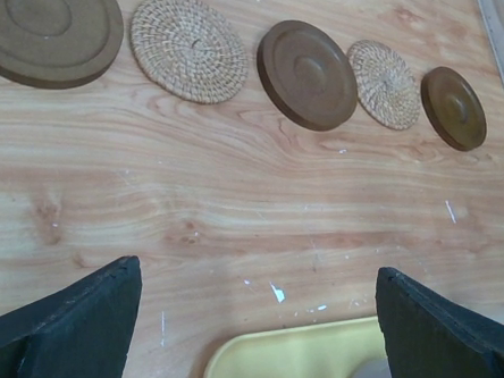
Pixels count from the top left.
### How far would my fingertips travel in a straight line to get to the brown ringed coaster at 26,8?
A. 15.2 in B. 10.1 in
B. 10.1 in

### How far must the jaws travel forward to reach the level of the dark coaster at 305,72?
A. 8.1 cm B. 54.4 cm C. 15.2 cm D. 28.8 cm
D. 28.8 cm

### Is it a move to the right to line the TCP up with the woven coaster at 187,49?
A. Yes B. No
B. No

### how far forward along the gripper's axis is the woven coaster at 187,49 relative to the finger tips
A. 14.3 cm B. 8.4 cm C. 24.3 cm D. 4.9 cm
C. 24.3 cm

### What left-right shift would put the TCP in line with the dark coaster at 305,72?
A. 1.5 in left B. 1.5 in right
B. 1.5 in right

